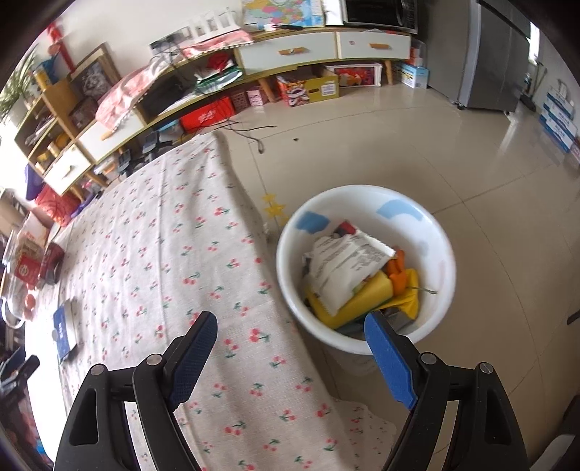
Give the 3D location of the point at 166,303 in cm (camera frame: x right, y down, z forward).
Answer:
(-13.2, 5.1, 20.7)

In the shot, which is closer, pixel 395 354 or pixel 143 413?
pixel 143 413

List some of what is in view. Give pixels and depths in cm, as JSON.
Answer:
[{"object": "blurred white bin", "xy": [362, 202], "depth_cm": 26.5}]

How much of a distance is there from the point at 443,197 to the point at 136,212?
0.799m

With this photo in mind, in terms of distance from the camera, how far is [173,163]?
0.318 m

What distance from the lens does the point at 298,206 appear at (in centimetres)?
64.0

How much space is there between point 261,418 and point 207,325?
0.114 metres

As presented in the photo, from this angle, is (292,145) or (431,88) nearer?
(292,145)

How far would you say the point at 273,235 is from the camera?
1.993ft

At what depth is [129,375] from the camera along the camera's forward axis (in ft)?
0.191

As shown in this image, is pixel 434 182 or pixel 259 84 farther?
pixel 259 84

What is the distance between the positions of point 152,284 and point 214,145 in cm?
24.9

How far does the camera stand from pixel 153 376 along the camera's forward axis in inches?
2.27

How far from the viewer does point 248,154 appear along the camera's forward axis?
797mm

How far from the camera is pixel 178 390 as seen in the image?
6.2cm

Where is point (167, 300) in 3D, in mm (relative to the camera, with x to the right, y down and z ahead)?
(-131, 49, 208)

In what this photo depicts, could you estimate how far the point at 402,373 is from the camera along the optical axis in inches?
2.60

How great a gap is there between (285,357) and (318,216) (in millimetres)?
163
